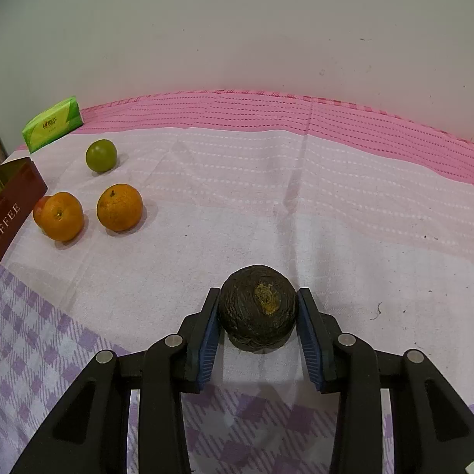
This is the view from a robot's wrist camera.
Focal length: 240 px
- I need the dark avocado at the small green fruit at (101, 155). Do I move it left or right in the picture?
= left
- Is the small green fruit at (101, 155) a place that the dark avocado reaches by moving closer to the camera or farther from the camera?
= farther
- Would a 6 cm gap between the fingers be too small for the dark avocado? (Y/N)
= N
- Starting at the dark avocado in the picture, would you move down or up to reach the small green fruit at (101, 155)?
= up
